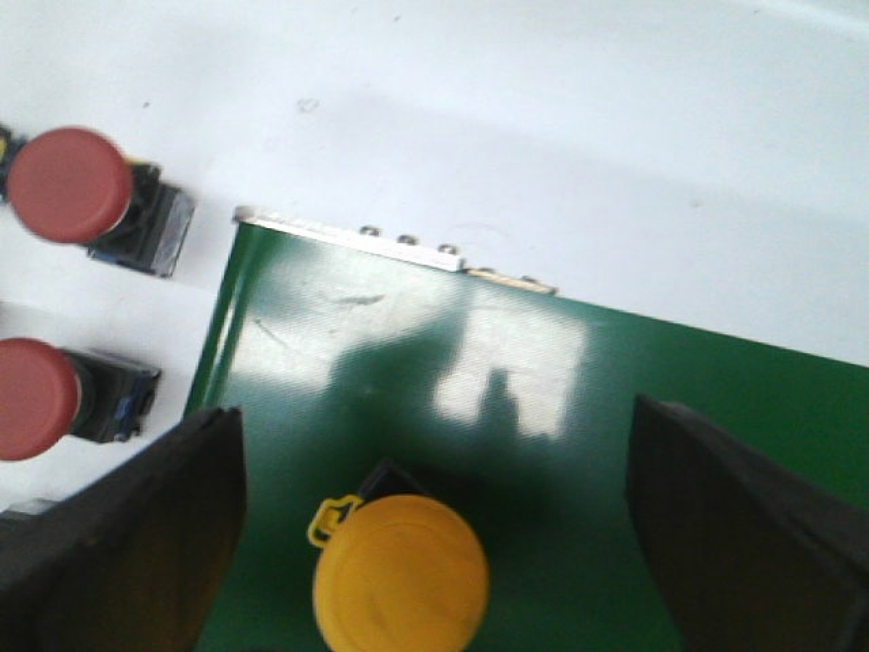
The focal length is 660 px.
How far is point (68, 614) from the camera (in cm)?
6.5
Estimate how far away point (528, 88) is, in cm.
30.5
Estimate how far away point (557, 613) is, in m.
0.214
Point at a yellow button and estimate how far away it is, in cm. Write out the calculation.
Position in the image: (402, 571)
Edges: (317, 573), (488, 573)
Size in the image = 488 - 317 = 171 px
Real size ~ 3.7 cm
Depth = focal length * real size / size in the image = 660 * 3.7 / 171 = 14.3 cm
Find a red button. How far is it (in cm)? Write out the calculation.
Position in the image: (71, 177)
Edges: (27, 143), (112, 227)
Size in the image = sqrt((112 - 27)**2 + (227 - 143)**2) = 120 px
Real size ~ 3.8 cm
Depth = focal length * real size / size in the image = 660 * 3.8 / 120 = 20.9 cm
